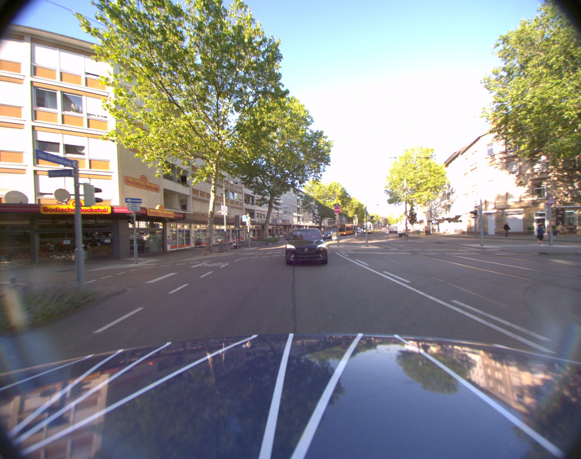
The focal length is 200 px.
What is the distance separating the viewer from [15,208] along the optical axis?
36.2ft

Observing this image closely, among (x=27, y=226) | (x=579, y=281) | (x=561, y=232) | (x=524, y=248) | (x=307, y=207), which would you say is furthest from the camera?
(x=307, y=207)

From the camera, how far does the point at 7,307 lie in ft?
13.9

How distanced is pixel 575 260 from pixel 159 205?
26.8m

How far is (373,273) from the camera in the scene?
7.50 meters

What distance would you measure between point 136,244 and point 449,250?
25213 millimetres

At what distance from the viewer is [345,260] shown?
35.6ft

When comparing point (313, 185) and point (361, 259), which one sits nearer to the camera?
point (361, 259)

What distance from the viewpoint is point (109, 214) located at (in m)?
12.7

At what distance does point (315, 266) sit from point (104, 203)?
1552 centimetres

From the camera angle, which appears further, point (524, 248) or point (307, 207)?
point (307, 207)

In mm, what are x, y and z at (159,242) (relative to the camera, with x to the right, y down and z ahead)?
(-12678, 988, 19580)

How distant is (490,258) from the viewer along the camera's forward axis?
33.8 feet

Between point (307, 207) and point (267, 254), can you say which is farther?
point (307, 207)

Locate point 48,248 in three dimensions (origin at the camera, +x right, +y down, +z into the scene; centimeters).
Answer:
(-1766, 121, 1480)

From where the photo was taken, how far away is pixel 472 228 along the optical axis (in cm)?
3456

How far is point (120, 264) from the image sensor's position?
1269cm

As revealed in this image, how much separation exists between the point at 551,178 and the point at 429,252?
27.4 metres

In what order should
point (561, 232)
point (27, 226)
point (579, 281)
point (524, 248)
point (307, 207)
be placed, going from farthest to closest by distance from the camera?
point (307, 207), point (561, 232), point (27, 226), point (524, 248), point (579, 281)

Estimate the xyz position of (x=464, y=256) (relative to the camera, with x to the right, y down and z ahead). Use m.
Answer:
(9.41, 1.36, 11.10)

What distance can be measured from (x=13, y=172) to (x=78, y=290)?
14616 mm

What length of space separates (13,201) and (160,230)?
8.30 m

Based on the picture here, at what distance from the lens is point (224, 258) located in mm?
13817
